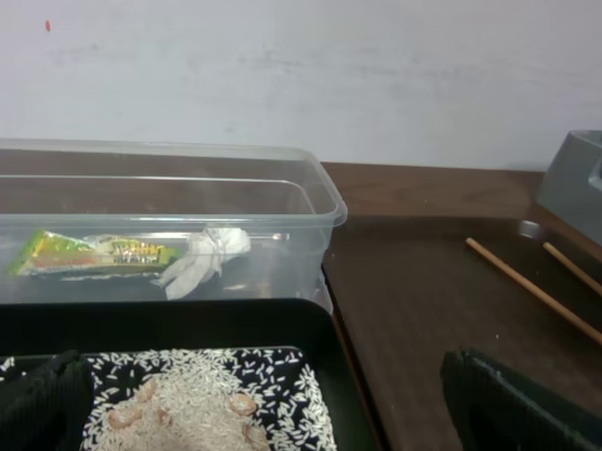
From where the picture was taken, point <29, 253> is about 25 cm away.
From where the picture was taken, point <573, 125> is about 67 cm away.
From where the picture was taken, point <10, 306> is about 24 cm away.
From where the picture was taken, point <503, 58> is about 59 cm away.
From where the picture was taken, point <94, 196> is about 36 cm away.
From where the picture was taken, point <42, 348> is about 26 cm away.
